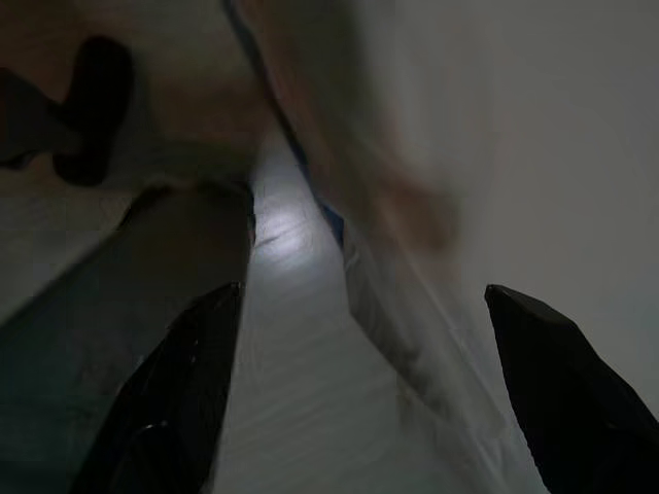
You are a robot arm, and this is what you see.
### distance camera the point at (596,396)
Roughly 7.0 cm

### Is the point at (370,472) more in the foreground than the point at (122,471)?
No

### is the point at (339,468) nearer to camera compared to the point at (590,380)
No

